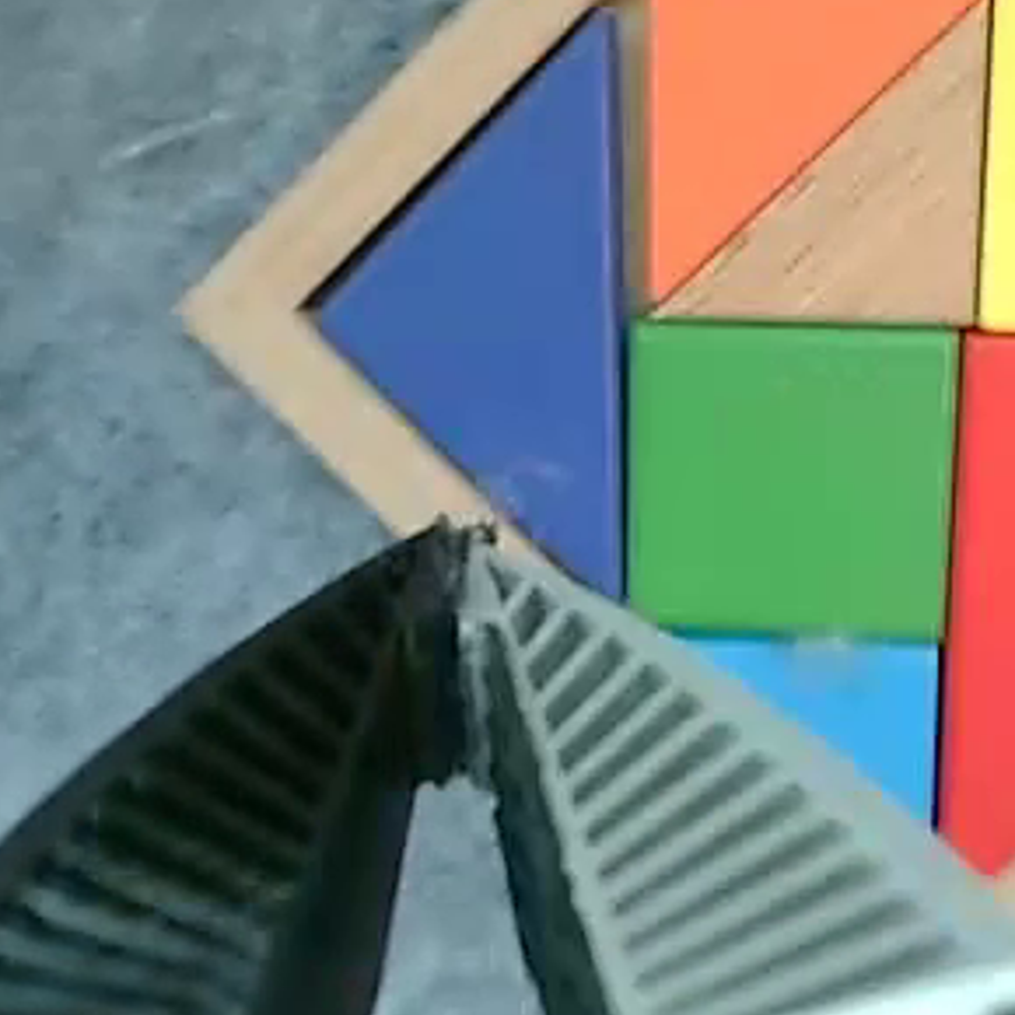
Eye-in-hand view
If this image were displayed mirrored, would the green square show up on the right or left half?
left
Want the green square farther from the image centre? Push it from which side, left or right?
left
